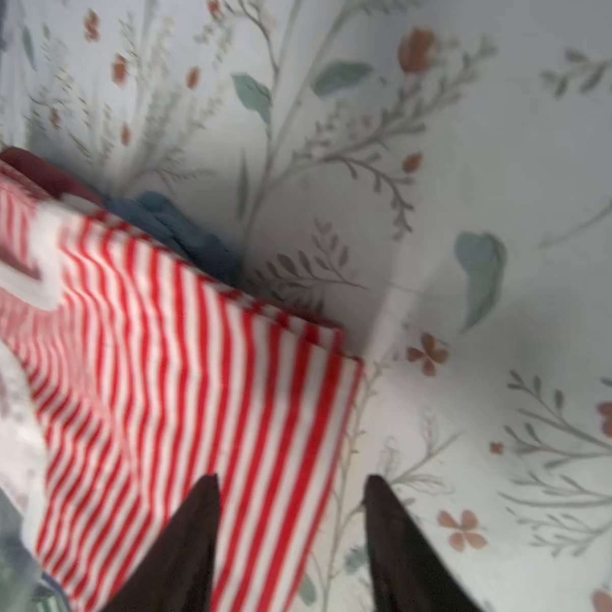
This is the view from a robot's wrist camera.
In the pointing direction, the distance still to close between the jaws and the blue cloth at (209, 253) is 0.086 metres.
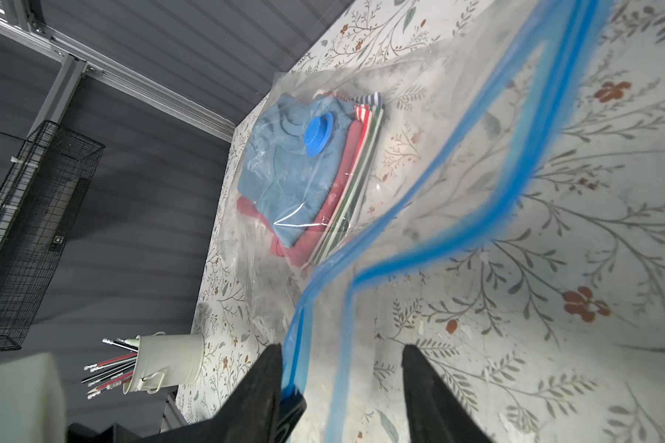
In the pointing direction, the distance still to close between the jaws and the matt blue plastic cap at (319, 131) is 0.229 metres.
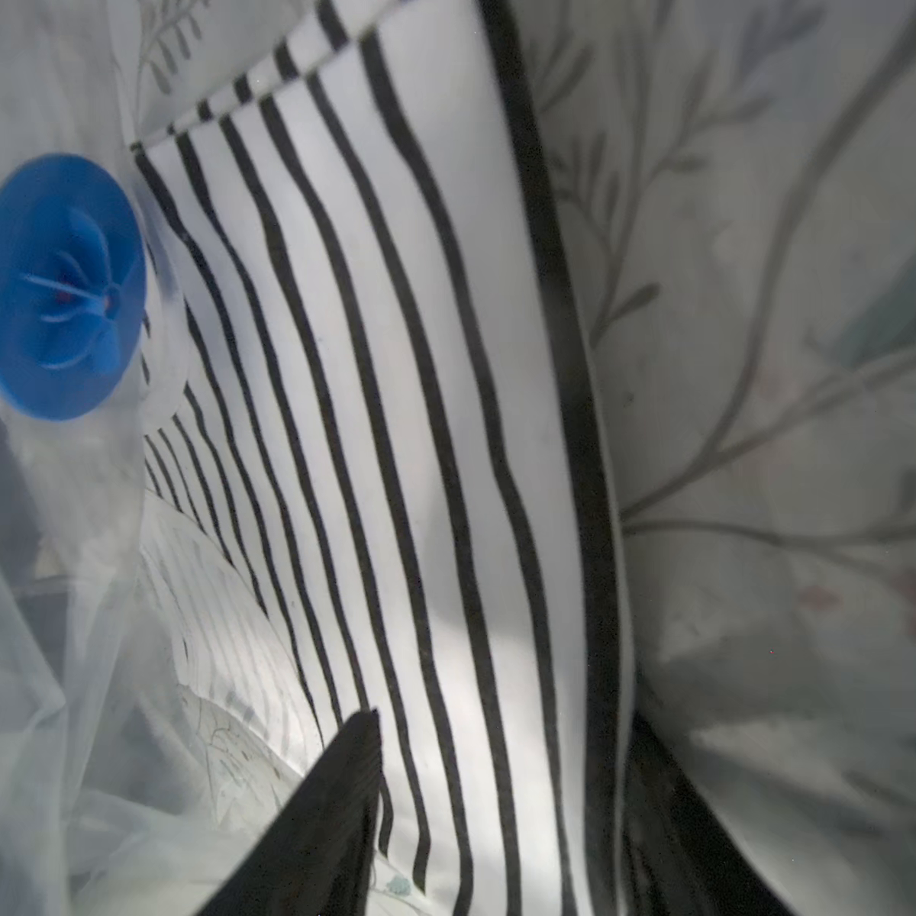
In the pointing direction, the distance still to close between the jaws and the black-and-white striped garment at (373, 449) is 0.032 metres.
